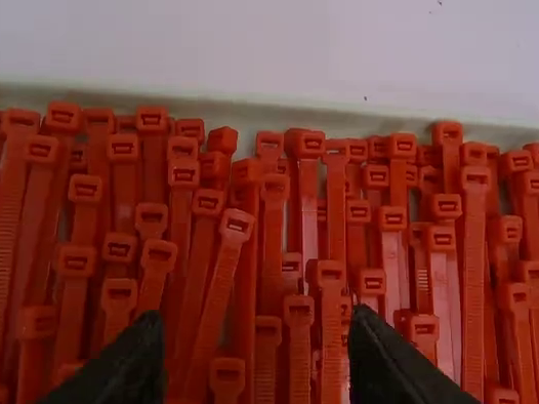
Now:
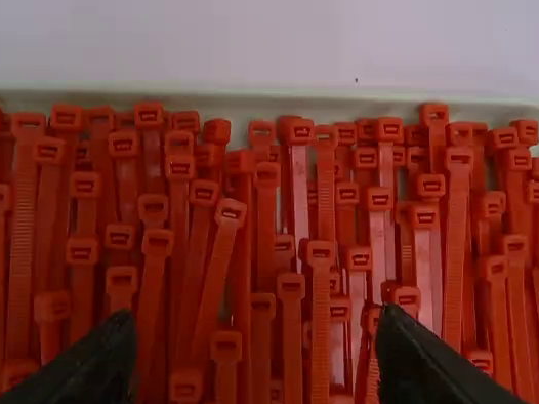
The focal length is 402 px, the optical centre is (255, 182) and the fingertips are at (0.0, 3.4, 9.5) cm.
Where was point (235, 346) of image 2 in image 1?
[237, 375]
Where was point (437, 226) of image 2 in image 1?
[454, 248]
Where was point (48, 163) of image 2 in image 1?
[39, 163]
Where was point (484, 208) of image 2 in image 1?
[502, 231]
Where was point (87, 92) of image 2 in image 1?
[87, 92]
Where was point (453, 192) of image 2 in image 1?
[470, 213]
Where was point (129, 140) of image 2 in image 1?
[130, 144]
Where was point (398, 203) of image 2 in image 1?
[411, 224]
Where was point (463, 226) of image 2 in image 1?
[481, 249]
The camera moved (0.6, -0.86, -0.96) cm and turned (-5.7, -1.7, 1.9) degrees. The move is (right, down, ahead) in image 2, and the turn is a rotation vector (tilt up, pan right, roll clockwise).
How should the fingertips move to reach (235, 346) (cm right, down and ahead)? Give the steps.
Match in image 1: (237, 375)
Lens distortion: small
With the camera's turn undone = (237, 375) rotated by (5.7, 1.7, -1.9) degrees = (255, 328)
Shift in x = 255 − 235 = 20 px
Pixels from centre = 255 − 255 = 0 px
Depth = (focal length × move right − pixels from centre × move ahead) / shift = (402 × 0.6 − 0 × (-0.96)) / 20 = (241.2 − 0) / 20 = 241.2 / 20 = 12.1 cm
Right of the camera = (x − centre x) × depth / focal length = (235 − 255) × 12.1 / 402 = -0.6 cm
Down from the camera = (y − centre y) × depth / focal length = (346 − 182) × 12.1 / 402 = 4.9 cm
From the fingertips = (right, down, depth) − fingertips = (-0.6, 4.9, 12.1) − (0.0, 3.4, 9.5) = (-0.6, 1.5, 2.6) cm
Between the fingers? no
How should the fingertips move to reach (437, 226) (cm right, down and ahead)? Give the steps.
Match in image 1: (454, 248)
Lens distortion: small
With the camera's turn undone = (454, 248) rotated by (5.7, 1.7, -1.9) degrees = (468, 201)
Shift in x = 468 − 437 = 31 px
Pixels from centre = 468 − 255 = 213 px
Depth = (focal length × move right − pixels from centre × move ahead) / shift = (402 × 0.6 − 213 × (-0.96)) / 31 = (241.2 − (-204.48)) / 31 = 445.68 / 31 = 14.4 cm
Right of the camera = (x − centre x) × depth / focal length = (437 − 255) × 14.4 / 402 = 6.5 cm
Down from the camera = (y − centre y) × depth / focal length = (226 − 182) × 14.4 / 402 = 1.6 cm
From the fingertips = (right, down, depth) − fingertips = (6.5, 1.6, 14.4) − (0.0, 3.4, 9.5) = (6.5, -1.8, 4.9) cm
Between the fingers? no
